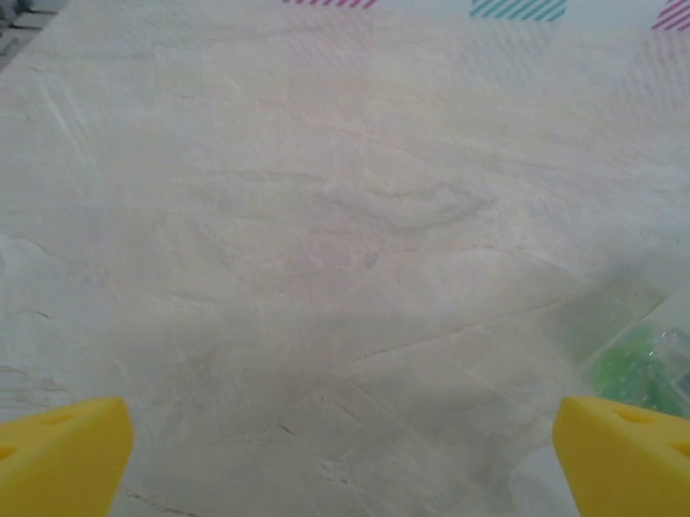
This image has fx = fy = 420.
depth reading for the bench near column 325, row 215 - 224 mm
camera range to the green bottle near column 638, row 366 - 181 mm
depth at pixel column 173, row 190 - 230 mm
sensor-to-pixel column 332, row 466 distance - 152 mm
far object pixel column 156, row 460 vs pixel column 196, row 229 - pixel column 196, row 229
